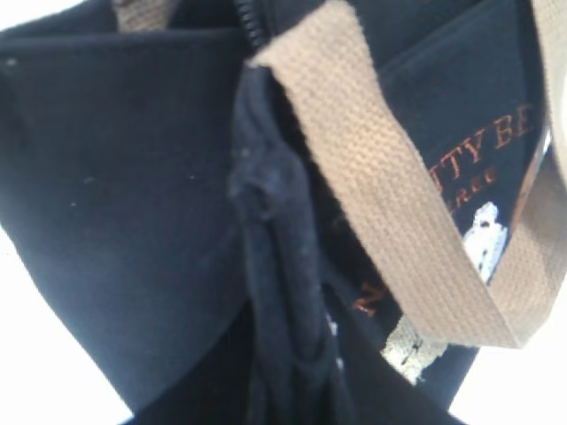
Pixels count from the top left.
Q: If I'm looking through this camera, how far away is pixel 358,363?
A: 7.9cm, roughly.
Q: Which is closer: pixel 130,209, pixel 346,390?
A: pixel 346,390
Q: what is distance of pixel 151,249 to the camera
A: Depth: 11.7cm.
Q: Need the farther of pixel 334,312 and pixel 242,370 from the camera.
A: That would be pixel 334,312.
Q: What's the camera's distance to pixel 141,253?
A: Maybe 11.7cm.
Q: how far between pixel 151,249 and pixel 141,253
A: Somewhere around 0.3cm.
